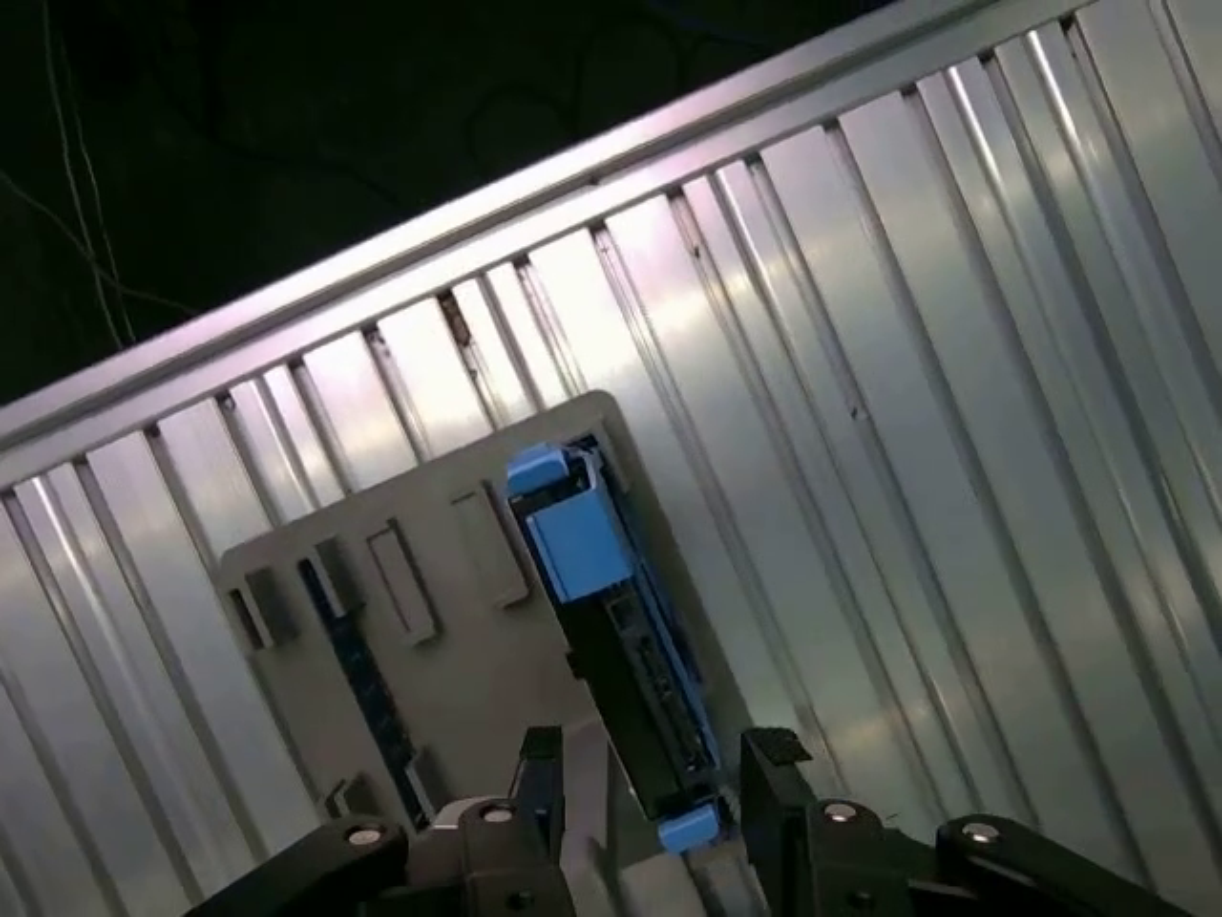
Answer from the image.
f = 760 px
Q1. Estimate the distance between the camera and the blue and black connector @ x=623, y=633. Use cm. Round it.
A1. about 21 centimeters

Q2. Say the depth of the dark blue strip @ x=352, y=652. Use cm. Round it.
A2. about 35 centimeters

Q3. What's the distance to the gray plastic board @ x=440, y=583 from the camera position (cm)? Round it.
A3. about 36 centimeters

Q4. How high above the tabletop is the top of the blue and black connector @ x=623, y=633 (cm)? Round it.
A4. about 16 centimeters

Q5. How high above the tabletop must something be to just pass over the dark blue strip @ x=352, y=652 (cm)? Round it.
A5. about 3 centimeters

